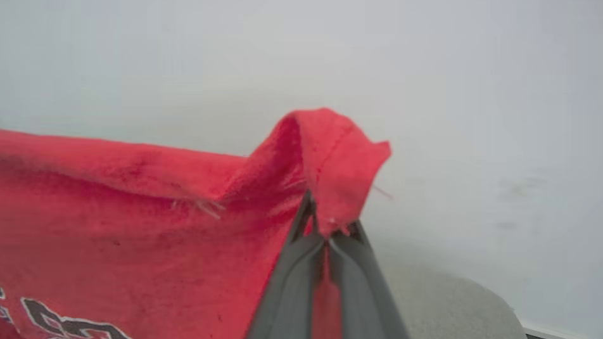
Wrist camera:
Which one is less deep in the scene, the spot at pixel column 47, row 75 or the spot at pixel column 341, row 72?
the spot at pixel column 341, row 72

Work out how far the spot at pixel column 341, row 72 is from the spot at pixel column 313, row 90. (in cm)
6.3cm

What's the distance to the spot at pixel column 363, row 70 from the camera position? (in cm)
53.0cm

